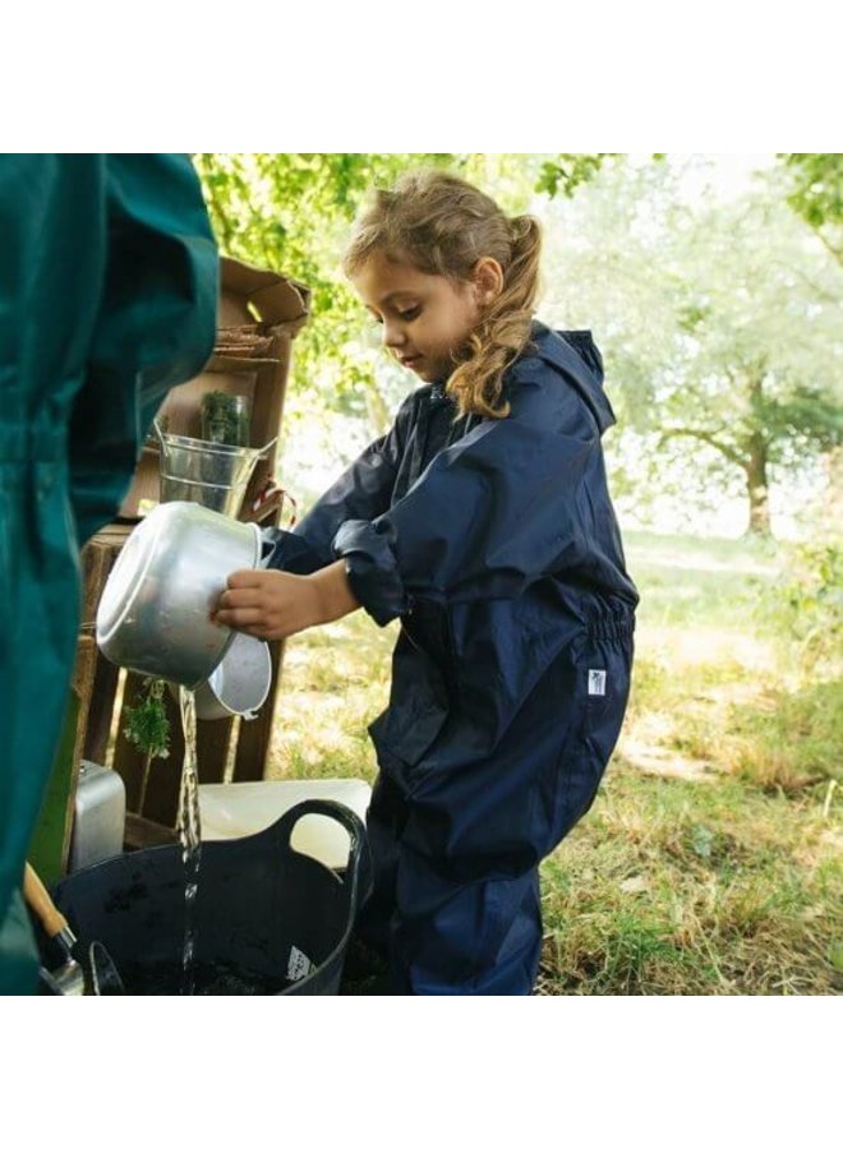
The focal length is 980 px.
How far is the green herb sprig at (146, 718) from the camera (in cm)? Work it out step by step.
Edges: (149, 678), (149, 758)
True size: about 18.2 cm
Size in pixels = 758 - 678 = 80 px
Distance = focal length * true size / size in pixels = 980 * 18.2 / 80 = 222.9 cm
